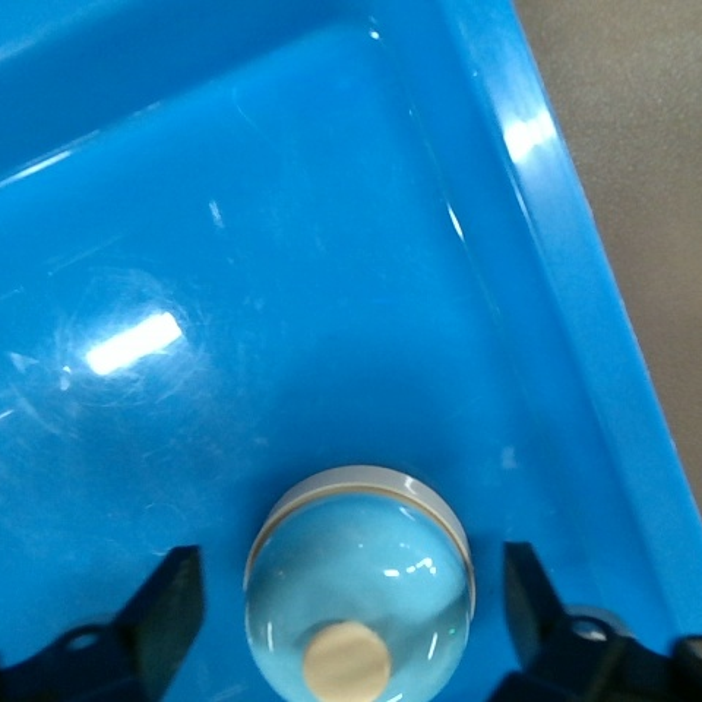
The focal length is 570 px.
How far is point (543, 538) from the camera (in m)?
0.163
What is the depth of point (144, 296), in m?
0.157
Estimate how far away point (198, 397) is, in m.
0.161
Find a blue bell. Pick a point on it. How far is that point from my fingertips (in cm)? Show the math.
Where the fingertips would meet: pixel (352, 559), depth ≈ 16.4 cm
Blue bell: pixel (357, 587), depth ≈ 12.7 cm
Forward = object depth - fingertip depth = 12.7 - 16.4 = -3.7 cm
Right of the fingertips ≈ 0.4 cm
Down from the fingertips ≈ -0.7 cm
Straight-line distance = √(forward² + right² + down²) = √((-3.7)² + 0.4² + (-0.7)²) = 3.8 cm
